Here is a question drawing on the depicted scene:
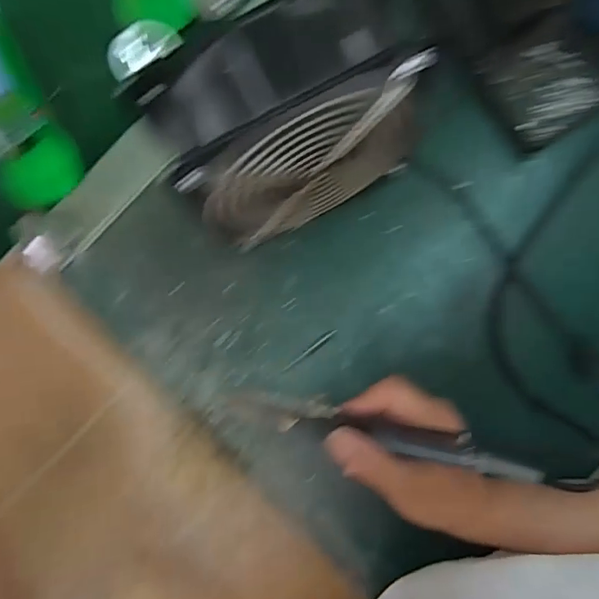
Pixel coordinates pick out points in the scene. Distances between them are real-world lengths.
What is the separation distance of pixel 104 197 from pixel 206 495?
24.9 cm

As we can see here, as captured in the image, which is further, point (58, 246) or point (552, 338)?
point (58, 246)

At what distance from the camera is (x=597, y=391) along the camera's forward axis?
327 millimetres

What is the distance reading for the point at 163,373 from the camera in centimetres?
36.8

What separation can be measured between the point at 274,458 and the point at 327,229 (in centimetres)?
17.8

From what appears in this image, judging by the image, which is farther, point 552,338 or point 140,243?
point 140,243

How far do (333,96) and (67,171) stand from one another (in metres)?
0.26

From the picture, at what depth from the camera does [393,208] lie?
36.7 centimetres

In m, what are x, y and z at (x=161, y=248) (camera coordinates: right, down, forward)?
(-0.106, -0.037, 0.388)

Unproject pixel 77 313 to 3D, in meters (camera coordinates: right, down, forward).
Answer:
(-0.171, 0.014, 0.384)

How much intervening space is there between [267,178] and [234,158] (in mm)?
35

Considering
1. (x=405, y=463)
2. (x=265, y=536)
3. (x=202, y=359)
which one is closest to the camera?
(x=405, y=463)

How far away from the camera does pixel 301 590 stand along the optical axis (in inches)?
12.51

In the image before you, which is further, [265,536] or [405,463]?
[265,536]

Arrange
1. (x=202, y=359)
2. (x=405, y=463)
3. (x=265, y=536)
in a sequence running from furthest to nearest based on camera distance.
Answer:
(x=202, y=359) → (x=265, y=536) → (x=405, y=463)

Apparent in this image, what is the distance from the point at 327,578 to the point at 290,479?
0.243ft

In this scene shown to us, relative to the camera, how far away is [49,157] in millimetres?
402

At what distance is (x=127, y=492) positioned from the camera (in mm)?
354

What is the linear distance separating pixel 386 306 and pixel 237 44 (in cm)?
19.5

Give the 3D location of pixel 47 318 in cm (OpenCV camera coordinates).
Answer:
(-19.1, 1.8, 38.2)

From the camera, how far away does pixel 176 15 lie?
0.40m

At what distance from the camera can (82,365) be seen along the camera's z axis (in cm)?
37.6

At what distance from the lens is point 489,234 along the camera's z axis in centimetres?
36.0
